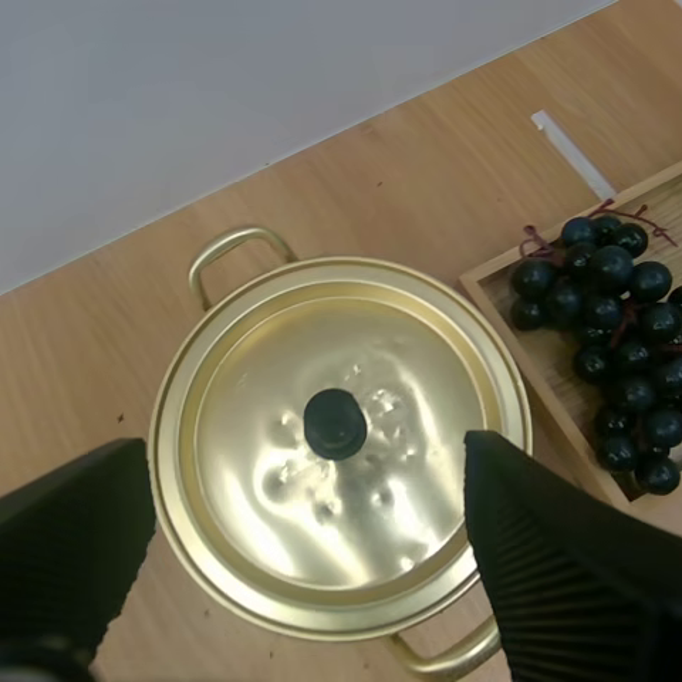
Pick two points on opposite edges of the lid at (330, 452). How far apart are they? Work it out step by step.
True span ≈ 17.0 cm
Edge pixels: (259, 626), (407, 267)
Span in the image = √((407 − 259)² + (626 − 267)²) = 388 px
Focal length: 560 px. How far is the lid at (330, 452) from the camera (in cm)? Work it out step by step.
Depth = focal length × true span / span in the image = 560 × 17.0 / 388 = 24.5 cm
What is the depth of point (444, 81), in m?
0.412
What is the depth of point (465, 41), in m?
0.386
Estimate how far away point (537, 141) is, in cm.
39.1
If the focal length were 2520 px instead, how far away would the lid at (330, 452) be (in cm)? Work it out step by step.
Depth = focal length × true span / span in the image = 2520 × 17.0 / 388 = 110.4 cm
